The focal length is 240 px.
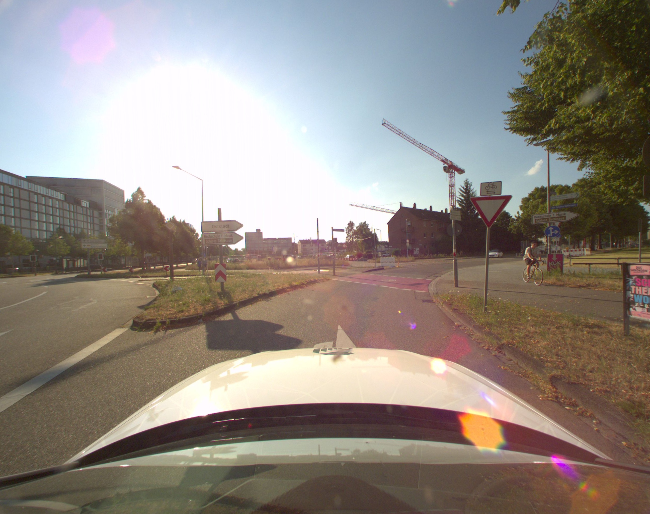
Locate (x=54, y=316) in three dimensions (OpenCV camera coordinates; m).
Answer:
(-7.77, 1.71, 6.86)

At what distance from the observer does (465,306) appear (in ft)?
20.3

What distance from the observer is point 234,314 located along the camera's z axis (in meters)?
6.51

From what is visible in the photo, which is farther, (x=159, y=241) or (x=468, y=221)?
(x=468, y=221)

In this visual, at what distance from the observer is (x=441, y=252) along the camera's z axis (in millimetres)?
57688

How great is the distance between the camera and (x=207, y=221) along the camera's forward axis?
1004cm

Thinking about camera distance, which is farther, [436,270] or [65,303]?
[436,270]

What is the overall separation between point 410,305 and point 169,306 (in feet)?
22.7

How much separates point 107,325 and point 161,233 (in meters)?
45.8

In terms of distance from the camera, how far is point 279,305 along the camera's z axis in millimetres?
7544

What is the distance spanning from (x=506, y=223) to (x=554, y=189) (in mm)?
71398

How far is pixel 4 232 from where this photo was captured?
54.1 meters

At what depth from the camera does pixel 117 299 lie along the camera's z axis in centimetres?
1010

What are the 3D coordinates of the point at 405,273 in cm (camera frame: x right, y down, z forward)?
(540, 126, 1735)

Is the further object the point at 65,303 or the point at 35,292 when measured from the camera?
the point at 35,292

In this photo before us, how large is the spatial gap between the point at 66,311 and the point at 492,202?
12.6 metres

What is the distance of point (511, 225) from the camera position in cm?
7074

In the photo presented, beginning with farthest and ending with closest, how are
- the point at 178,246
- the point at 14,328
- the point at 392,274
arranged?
the point at 178,246, the point at 392,274, the point at 14,328

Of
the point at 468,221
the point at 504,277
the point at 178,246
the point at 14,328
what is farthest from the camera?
the point at 468,221

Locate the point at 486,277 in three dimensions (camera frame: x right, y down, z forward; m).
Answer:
(8.18, 1.15, 12.67)

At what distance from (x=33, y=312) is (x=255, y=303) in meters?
6.90

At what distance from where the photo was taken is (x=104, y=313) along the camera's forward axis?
7.12m

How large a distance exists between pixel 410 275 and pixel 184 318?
13.3 meters
